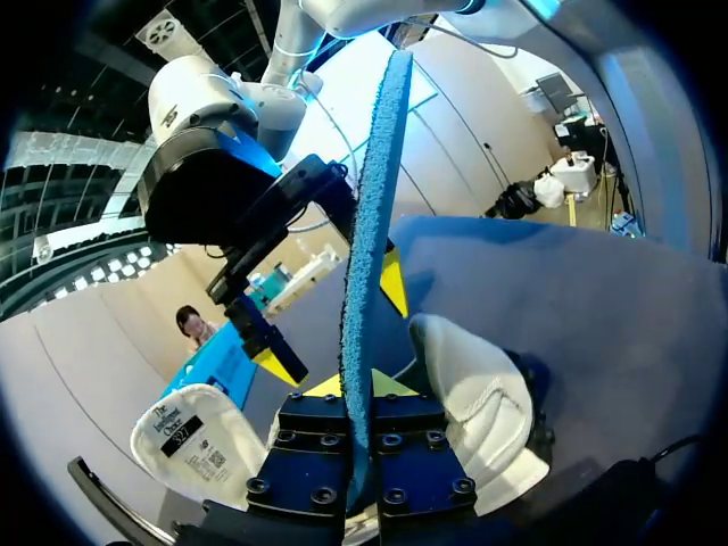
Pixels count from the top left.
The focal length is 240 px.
**Question:** Camera-to-spot at (367,109) range (m)?
**Answer:** 1.277 m

**Question:** How much larger is the depth of the spot at (474,240) than that of the spot at (397,282) (m)?
**Answer:** 0.245 m

**Question:** dist the spot at (228,402) to the spot at (397,282) (m)?
**Answer:** 0.125 m

**Question:** I need the actual distance from the spot at (474,240) to the spot at (282,137), not the on-screen one. (Unit: m)
**Answer:** 0.341 m

